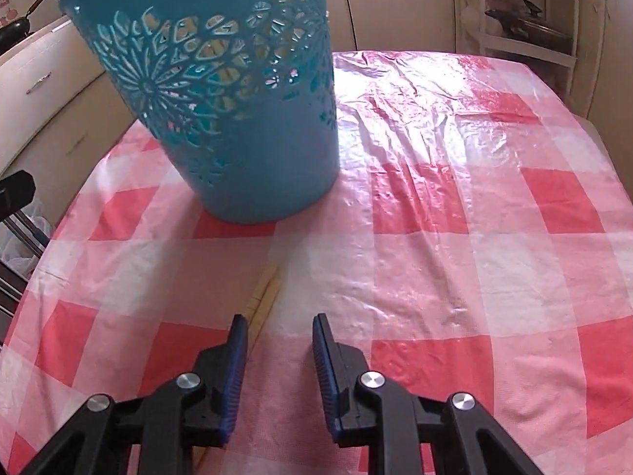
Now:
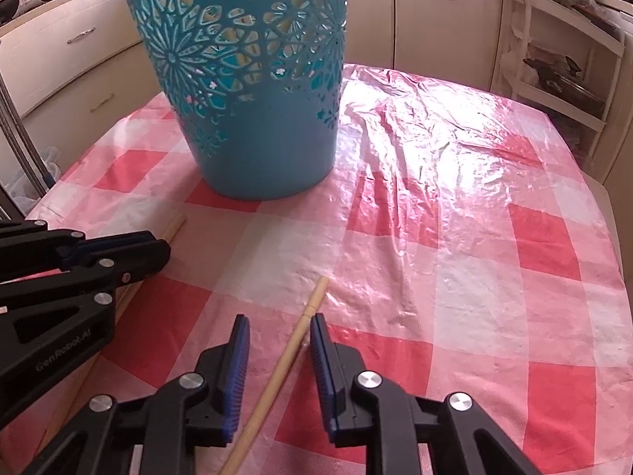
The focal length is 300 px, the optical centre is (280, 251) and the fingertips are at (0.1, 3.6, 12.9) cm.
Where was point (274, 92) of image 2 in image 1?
[272, 104]
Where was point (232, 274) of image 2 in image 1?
[268, 309]
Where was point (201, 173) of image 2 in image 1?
[202, 203]
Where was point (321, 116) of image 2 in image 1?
[323, 118]
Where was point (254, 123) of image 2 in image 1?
[255, 141]
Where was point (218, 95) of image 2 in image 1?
[209, 119]
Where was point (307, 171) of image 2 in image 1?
[317, 179]
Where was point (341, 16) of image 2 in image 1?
[324, 6]
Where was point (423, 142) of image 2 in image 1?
[421, 121]
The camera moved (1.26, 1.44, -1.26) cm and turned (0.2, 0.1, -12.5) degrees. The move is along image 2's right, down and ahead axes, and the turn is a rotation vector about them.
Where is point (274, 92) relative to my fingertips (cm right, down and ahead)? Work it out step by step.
In image 1: (272, 104)
Lens distortion: too large to triangulate
Depth by eye ≈ 12.7 cm
Right of the camera ≈ -0.3 cm
Down from the camera ≈ -7.4 cm
From the fingertips = (right, down, depth) - fingertips = (-0.3, -7.4, 12.7) - (0.1, 3.6, 12.9) = (-0.4, -11.0, -0.2) cm
Between the fingers? no
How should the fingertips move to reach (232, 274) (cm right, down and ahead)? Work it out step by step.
In image 1: (268, 309)
Lens distortion: small
Corrected for the turn = (268, 309) rotated by (-0.2, -0.1, 12.5) degrees = (255, 306)
Parallax in y = 306 - 274 = 32 px
Pixels from centre = 306 - 251 = 55 px
Depth = (focal length × move down - pixels from centre × move ahead) / parallax = (300 × 1.44 - 55 × (-1.26)) / 32 = (432 - (-69.3)) / 32 = 501.3 / 32 = 15.7 cm
Right of the camera = (x - centre x) × depth / focal length = (232 - 280) × 15.7 / 300 = -2.5 cm
Down from the camera = (y - centre y) × depth / focal length = (274 - 251) × 15.7 / 300 = 1.2 cm
From the fingertips = (right, down, depth) - fingertips = (-2.5, 1.2, 15.7) - (0.1, 3.6, 12.9) = (-2.6, -2.4, 2.8) cm
Between the fingers? no
